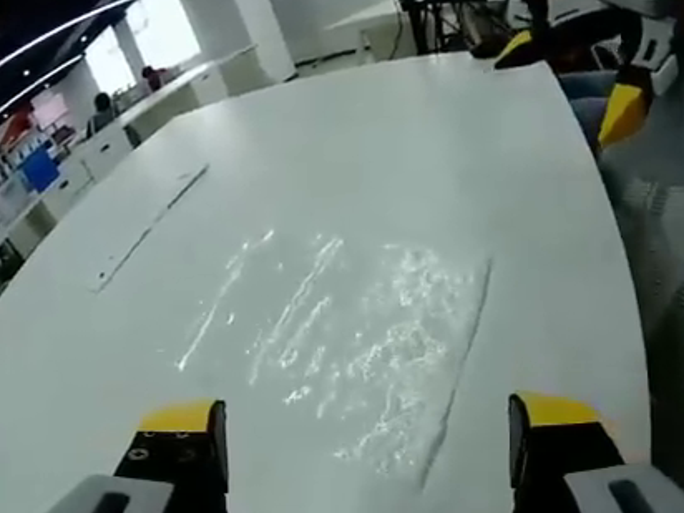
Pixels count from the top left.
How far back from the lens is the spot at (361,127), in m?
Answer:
0.490
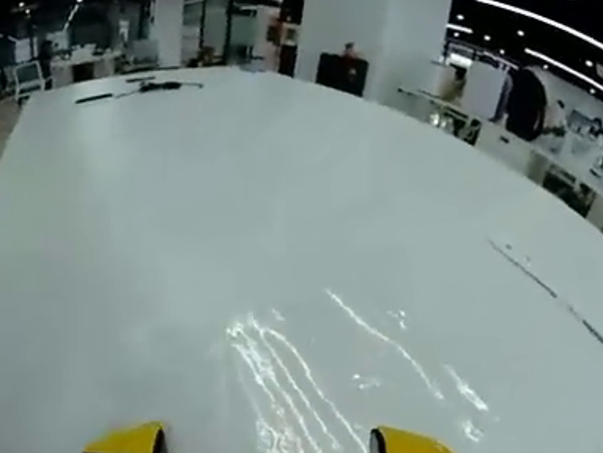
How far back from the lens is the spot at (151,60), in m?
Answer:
4.961
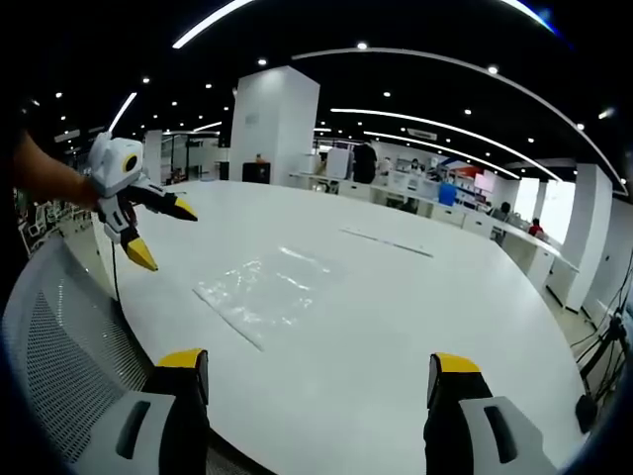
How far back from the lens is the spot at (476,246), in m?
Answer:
0.703
